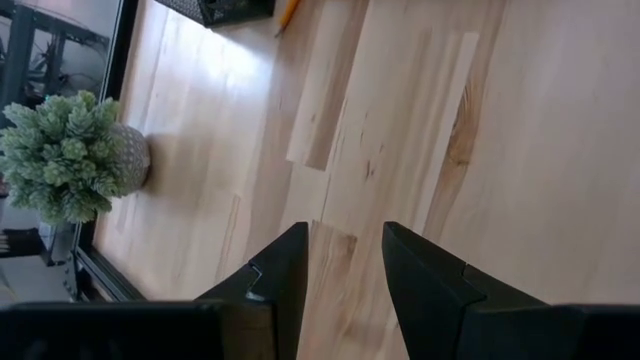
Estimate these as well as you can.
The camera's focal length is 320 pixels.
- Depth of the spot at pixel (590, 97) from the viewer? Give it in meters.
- About 0.163 meters.
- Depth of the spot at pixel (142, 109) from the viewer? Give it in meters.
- About 0.445 meters.
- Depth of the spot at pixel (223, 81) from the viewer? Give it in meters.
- About 0.342 meters.
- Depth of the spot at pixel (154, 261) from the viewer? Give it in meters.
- About 0.397 meters.
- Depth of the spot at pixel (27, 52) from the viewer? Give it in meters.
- About 2.434 meters.
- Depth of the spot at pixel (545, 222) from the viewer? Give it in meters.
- About 0.170 meters.
